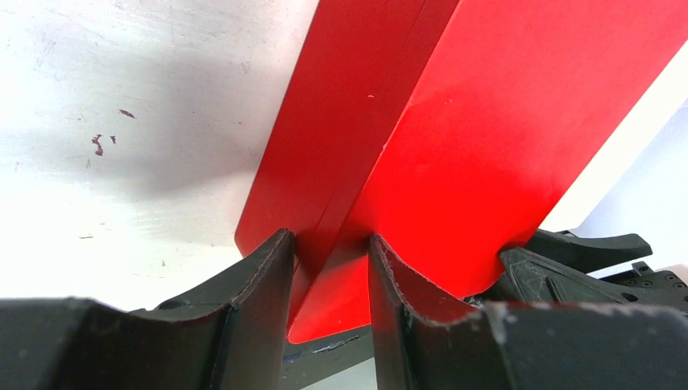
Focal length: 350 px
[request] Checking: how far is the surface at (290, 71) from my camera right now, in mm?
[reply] 153
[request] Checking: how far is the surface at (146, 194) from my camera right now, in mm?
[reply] 151
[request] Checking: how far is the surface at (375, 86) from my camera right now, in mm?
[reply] 118
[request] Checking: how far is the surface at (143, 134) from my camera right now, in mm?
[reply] 135
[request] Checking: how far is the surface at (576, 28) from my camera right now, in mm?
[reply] 139
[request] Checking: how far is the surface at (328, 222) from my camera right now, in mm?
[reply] 134
